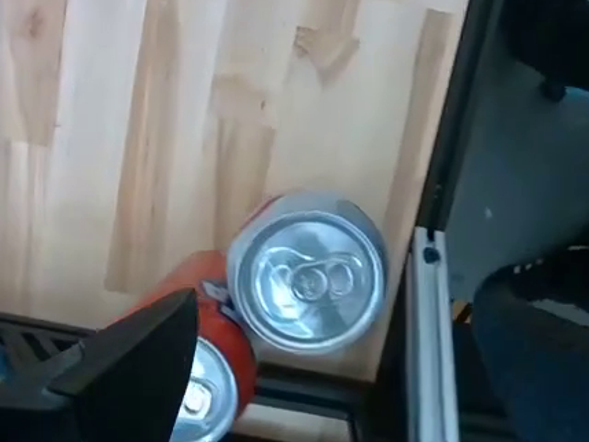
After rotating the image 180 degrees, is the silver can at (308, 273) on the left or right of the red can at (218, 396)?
Left
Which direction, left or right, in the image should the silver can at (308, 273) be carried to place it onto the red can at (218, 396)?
Left
